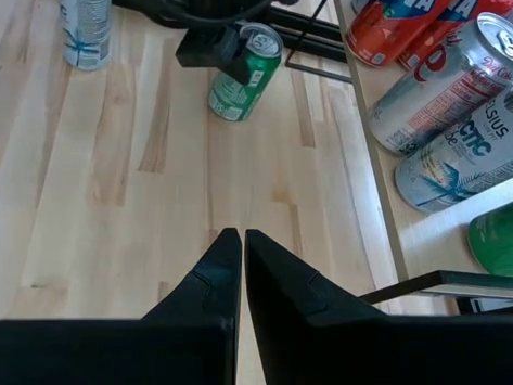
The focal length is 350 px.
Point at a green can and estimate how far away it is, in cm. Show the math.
Position in the image: (233, 98)
Edge pixels: (223, 117), (269, 27)
Size in the image = √((269 − 223)² + (117 − 27)²) = 101 px
Physical size ≈ 12.2 cm
Distance = focal length × physical size / size in the image = 350 × 12.2 / 101 = 42.3 cm
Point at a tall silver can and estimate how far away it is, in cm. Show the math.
Position in the image: (91, 47)
Edge pixels: (64, 32), (108, 32)
Size in the image = 108 − 64 = 44 px
Physical size ≈ 5.0 cm
Distance = focal length × physical size / size in the image = 350 × 5.0 / 44 = 39.8 cm
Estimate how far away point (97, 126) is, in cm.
42.9
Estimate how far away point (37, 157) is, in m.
0.389
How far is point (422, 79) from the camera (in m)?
0.288
